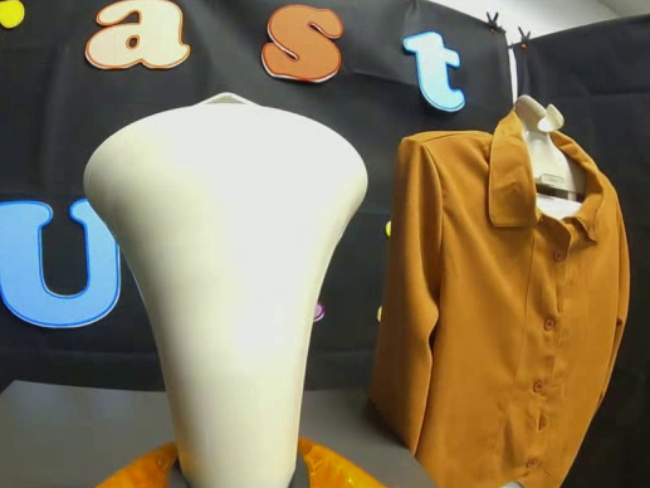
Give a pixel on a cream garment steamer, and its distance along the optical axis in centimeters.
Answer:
(229, 306), 10.0 centimeters

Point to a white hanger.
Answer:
(545, 149)

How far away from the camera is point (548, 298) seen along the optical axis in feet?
1.540

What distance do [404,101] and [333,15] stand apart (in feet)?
1.055

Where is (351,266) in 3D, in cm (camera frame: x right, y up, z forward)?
(6.5, -6.0, 100.0)

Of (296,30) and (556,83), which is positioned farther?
(556,83)

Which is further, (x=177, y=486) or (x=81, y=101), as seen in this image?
(x=81, y=101)

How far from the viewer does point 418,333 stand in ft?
1.344

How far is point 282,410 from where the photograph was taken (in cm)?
10.3

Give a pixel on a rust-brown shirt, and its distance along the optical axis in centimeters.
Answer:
[504,306], 44.7 centimeters

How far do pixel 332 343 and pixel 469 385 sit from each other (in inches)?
23.22

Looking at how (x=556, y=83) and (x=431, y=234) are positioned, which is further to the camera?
(x=556, y=83)

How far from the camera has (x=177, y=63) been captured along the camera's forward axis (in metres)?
0.792

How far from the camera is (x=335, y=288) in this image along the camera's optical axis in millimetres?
986

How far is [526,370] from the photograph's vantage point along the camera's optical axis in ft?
1.516

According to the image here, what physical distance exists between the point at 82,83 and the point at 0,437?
78.9 cm

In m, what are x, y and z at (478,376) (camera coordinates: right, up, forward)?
(0.186, -0.170, 0.436)

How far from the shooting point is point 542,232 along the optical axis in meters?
0.457

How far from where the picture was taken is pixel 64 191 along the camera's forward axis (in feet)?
2.368

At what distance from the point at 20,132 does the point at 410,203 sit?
787 mm

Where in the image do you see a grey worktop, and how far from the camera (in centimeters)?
(45,444), 32.9 centimeters
